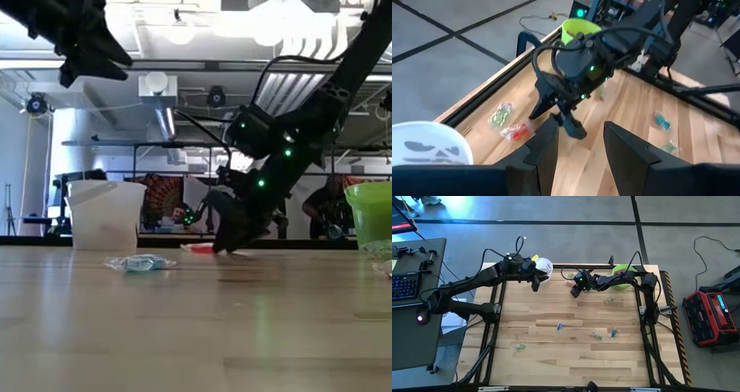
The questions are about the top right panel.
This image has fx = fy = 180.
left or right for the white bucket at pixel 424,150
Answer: Left.
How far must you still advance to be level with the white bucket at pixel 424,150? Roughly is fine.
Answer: 5 in.
